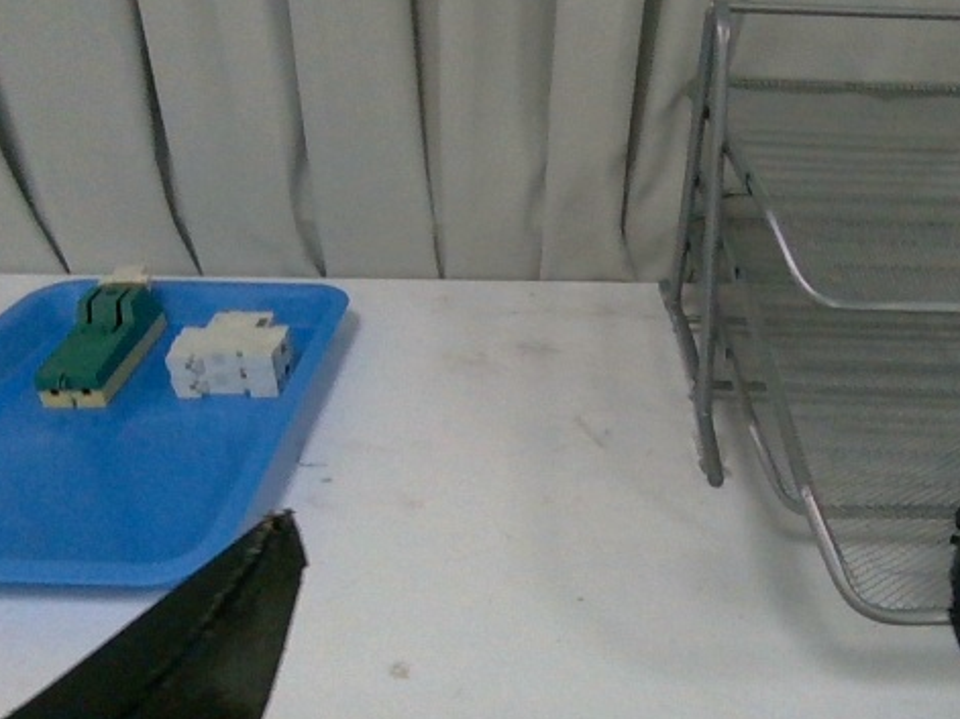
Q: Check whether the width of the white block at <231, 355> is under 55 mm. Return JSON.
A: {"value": false}
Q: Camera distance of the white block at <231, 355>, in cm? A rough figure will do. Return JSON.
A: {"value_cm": 56}
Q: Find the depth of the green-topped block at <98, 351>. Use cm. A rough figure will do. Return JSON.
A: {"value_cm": 58}
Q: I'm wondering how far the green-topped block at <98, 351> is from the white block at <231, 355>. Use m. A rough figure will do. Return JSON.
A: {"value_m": 0.10}
